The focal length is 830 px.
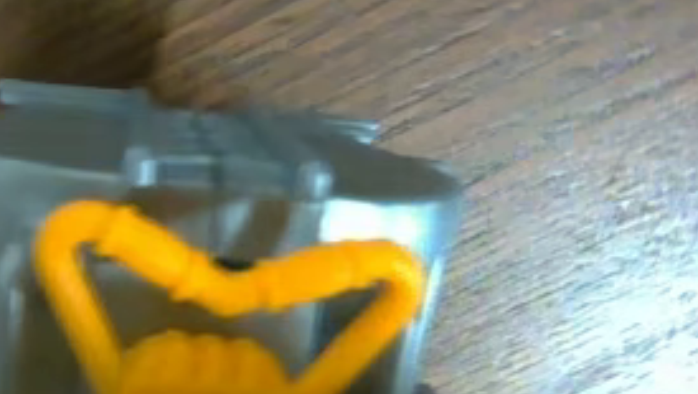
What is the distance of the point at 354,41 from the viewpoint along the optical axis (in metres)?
0.127

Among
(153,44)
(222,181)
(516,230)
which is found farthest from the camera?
(516,230)

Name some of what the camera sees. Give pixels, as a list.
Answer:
- truck (181, 346)

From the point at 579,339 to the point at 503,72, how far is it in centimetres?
4.7

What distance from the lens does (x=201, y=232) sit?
7.1 cm

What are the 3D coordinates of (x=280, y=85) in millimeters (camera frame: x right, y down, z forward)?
(-11, -17, 126)

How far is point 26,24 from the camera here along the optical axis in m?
0.114

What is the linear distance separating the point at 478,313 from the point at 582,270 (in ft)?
0.059

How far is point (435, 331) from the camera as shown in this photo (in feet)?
0.466

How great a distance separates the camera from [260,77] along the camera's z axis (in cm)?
12.5

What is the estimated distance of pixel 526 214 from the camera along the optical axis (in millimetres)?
141

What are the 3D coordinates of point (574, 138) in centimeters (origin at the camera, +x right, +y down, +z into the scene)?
(3.4, -0.9, 13.9)

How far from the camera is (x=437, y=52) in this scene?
5.13 inches

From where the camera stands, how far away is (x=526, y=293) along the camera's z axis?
0.473 feet

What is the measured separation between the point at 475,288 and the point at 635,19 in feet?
0.157

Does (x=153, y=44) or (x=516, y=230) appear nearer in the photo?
(x=153, y=44)

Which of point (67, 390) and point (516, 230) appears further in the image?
point (516, 230)
